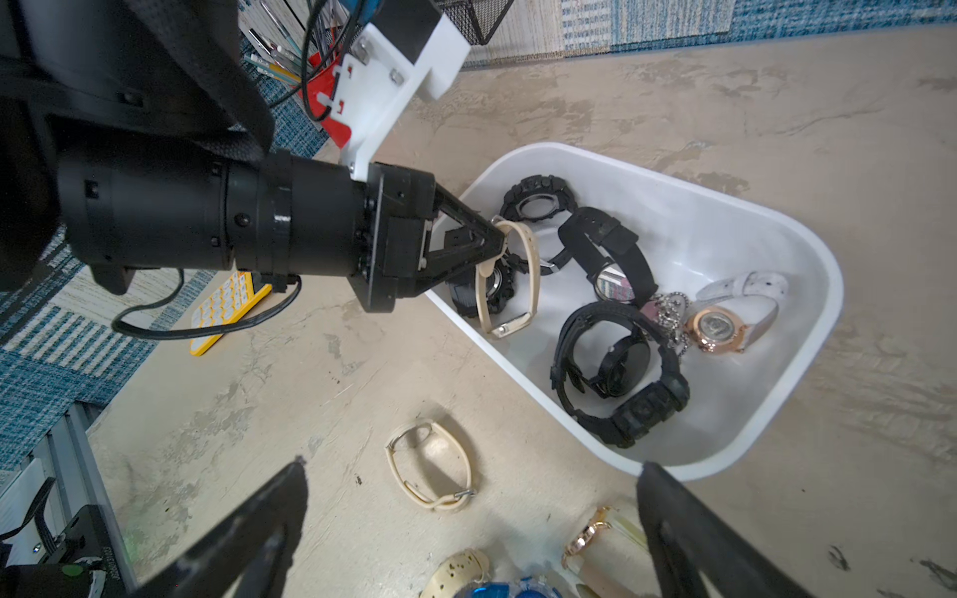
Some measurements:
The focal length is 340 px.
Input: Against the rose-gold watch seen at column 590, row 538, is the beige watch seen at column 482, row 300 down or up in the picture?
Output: Up
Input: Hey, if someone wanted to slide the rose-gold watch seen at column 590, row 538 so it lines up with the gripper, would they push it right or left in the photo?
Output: Left
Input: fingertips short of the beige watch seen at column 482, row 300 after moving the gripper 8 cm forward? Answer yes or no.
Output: Yes
